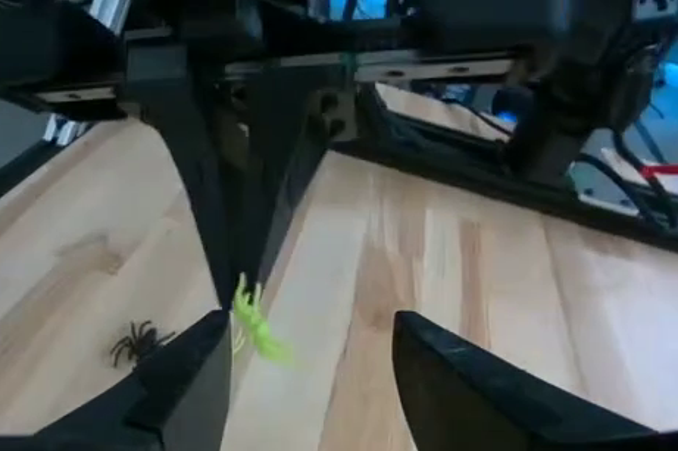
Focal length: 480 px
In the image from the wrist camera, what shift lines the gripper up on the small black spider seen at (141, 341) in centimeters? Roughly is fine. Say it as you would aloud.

Left by eight centimetres; down by seven centimetres.

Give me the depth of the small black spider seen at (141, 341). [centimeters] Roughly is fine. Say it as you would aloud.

Twenty-four centimetres.

